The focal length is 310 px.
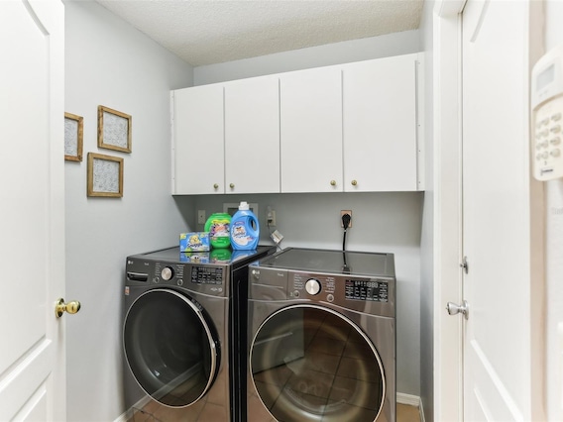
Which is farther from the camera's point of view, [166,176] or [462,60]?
[166,176]

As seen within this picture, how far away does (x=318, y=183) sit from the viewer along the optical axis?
192 cm

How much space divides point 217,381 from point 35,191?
4.00 feet

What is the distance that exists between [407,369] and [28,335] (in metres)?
2.12

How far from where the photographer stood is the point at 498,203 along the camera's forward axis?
78 cm

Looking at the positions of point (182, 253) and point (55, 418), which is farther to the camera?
point (182, 253)

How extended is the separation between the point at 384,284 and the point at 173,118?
179 centimetres

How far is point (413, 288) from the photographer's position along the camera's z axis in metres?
2.08

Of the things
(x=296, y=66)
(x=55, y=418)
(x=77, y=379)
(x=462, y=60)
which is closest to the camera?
(x=55, y=418)

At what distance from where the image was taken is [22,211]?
806 millimetres

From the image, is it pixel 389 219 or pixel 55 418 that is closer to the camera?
pixel 55 418

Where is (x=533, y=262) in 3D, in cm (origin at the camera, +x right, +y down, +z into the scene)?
(40, 8, 50)

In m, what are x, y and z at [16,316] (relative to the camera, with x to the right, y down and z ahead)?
(-0.70, 0.28, 0.78)

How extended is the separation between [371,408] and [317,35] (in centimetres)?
220

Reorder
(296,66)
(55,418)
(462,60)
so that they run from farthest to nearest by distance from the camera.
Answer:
(296,66)
(462,60)
(55,418)

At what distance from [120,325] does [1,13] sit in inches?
64.1

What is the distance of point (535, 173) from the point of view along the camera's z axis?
46 cm

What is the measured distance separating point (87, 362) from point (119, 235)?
698 millimetres

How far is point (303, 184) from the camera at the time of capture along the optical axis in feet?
6.37

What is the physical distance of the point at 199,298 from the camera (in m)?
1.59

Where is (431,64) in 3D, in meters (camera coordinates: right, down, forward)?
(0.66, -0.65, 1.39)

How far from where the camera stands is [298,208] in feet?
7.51

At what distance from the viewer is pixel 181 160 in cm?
219
